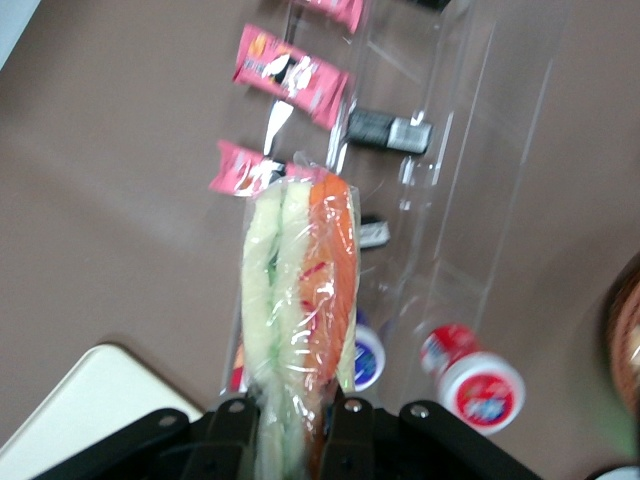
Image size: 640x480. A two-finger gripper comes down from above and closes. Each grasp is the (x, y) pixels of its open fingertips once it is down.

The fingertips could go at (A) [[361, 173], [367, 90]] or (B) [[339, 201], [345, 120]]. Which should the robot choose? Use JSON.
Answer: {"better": "A", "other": "finger_hits_object"}

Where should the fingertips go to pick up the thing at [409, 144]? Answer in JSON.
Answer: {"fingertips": [[376, 165], [387, 108]]}

